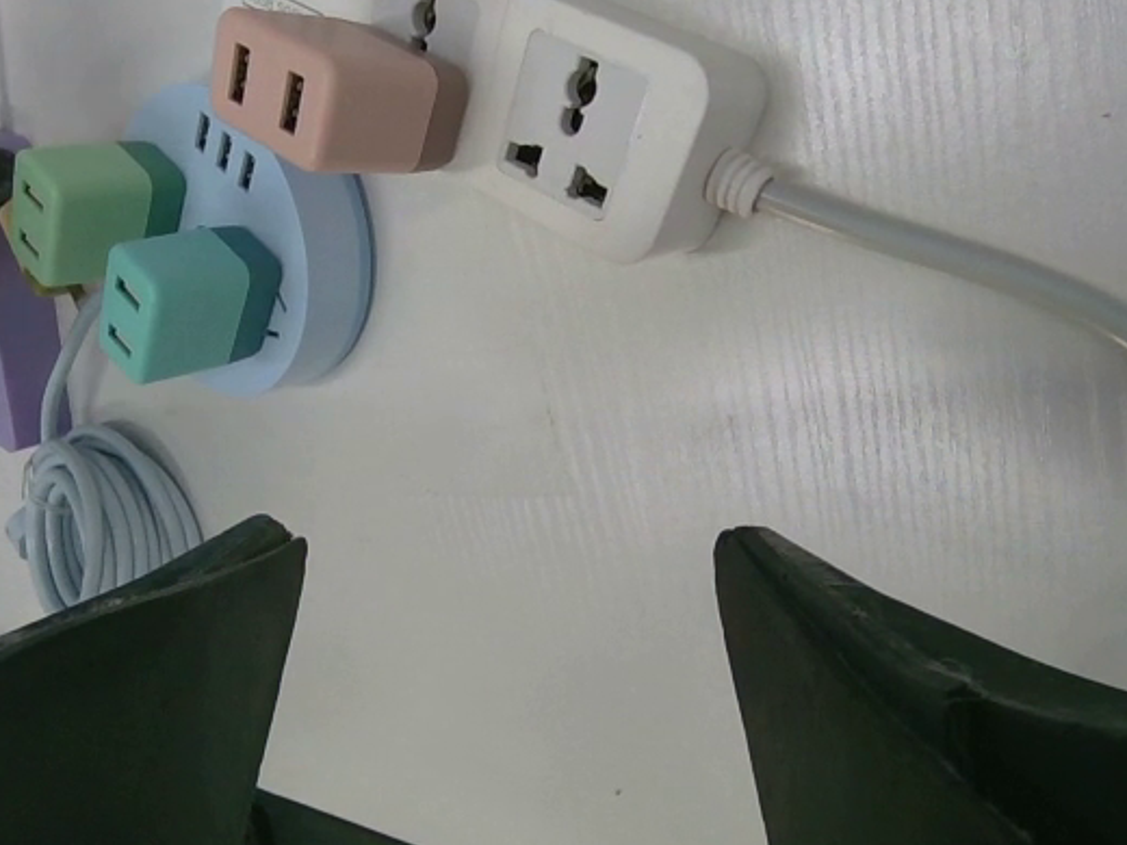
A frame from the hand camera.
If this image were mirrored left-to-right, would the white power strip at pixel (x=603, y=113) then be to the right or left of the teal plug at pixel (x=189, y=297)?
Left.

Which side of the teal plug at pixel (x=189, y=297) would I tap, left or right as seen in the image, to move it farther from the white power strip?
Right.

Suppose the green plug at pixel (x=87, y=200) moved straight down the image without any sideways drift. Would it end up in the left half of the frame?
Yes.

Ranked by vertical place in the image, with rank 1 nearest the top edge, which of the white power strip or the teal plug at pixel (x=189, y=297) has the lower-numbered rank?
The white power strip.

